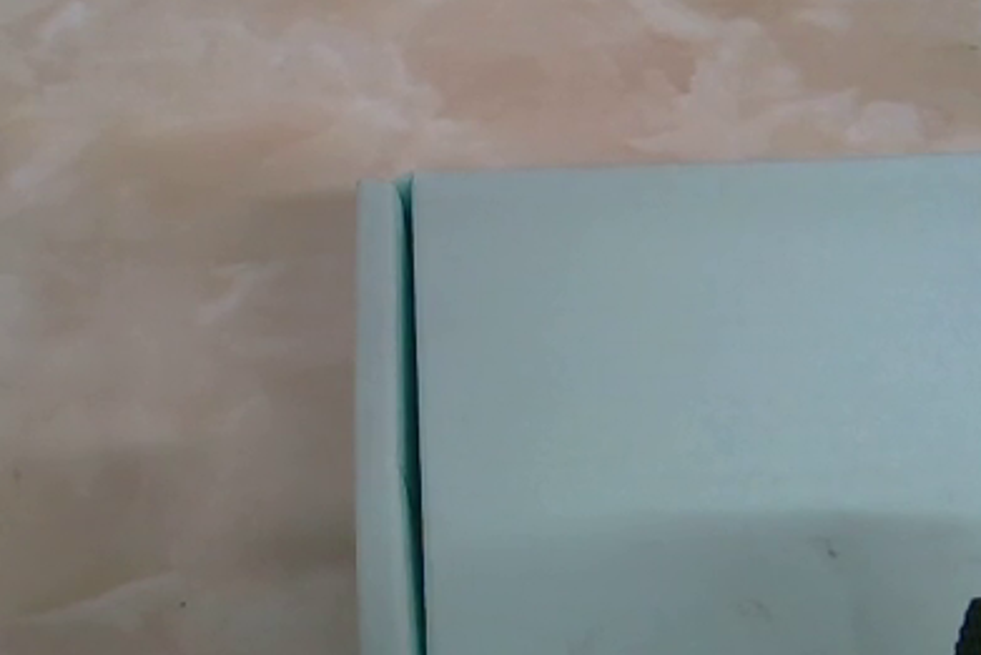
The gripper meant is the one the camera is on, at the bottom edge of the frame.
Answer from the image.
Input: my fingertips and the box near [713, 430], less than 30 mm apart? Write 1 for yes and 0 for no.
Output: 0
